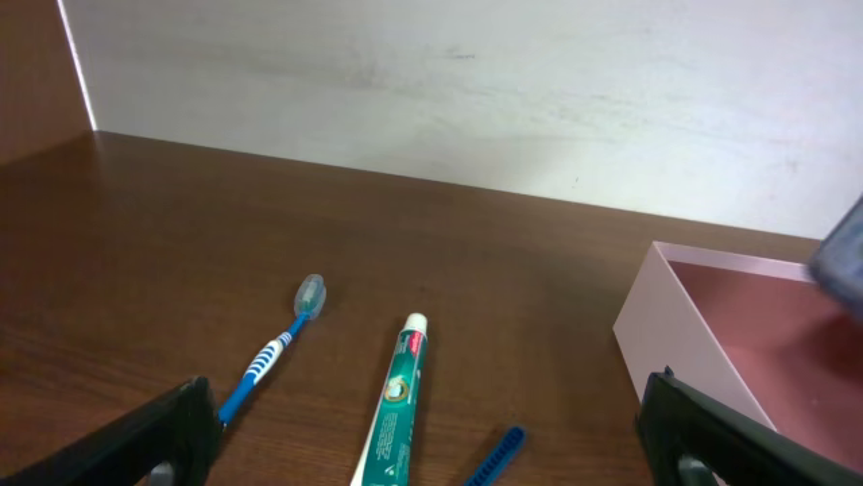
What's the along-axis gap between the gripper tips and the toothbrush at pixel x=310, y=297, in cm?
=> 22.3cm
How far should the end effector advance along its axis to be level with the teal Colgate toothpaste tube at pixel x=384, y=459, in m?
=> 0.096m
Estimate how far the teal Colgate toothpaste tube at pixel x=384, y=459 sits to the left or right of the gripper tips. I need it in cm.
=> left: 2.6cm
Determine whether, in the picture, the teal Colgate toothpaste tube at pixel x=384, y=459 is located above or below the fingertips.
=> below
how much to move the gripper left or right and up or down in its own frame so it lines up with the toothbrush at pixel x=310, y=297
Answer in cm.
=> left: 9.7cm / down: 11.9cm
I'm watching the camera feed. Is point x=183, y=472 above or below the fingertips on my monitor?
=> below
